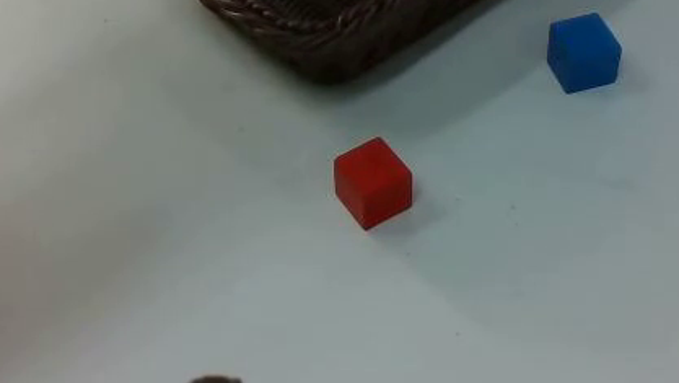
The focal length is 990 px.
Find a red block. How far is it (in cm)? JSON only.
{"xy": [373, 184], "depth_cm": 48.3}
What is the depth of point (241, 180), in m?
0.529
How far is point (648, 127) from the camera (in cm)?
52.4
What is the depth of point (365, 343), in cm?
45.4
